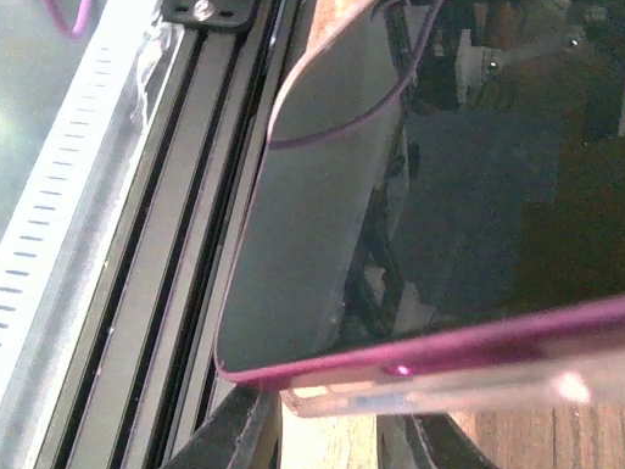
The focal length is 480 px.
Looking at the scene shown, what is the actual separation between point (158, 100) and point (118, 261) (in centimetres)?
12.0

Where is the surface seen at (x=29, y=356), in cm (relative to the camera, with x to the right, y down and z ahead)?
(-16.4, 7.1, 27.9)

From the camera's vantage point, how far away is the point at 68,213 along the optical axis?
310 mm

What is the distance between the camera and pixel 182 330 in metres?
0.285

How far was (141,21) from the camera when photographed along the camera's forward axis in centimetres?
36.4

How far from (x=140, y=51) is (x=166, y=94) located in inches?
1.79

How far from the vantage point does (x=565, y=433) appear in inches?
10.01

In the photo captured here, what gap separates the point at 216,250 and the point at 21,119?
17.6 cm

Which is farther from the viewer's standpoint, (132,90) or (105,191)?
(132,90)

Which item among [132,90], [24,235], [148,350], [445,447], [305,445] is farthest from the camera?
[132,90]

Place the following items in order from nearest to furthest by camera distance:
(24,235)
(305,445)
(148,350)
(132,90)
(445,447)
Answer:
(445,447)
(305,445)
(148,350)
(24,235)
(132,90)

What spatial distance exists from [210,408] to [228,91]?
21.5 cm

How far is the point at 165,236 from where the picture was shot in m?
0.304

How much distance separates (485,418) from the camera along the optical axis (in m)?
0.259

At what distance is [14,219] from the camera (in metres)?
0.310

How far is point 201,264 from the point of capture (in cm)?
29.9

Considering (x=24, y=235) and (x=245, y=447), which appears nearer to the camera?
(x=245, y=447)

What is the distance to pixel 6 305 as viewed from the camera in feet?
0.952

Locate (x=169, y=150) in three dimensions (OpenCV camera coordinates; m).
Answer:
(-0.099, -0.059, 0.330)

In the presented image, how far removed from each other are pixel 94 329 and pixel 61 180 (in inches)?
4.18

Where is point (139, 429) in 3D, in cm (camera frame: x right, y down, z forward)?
(-9.5, 10.7, 26.6)

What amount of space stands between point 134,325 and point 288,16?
0.837 feet

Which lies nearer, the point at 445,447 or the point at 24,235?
the point at 445,447
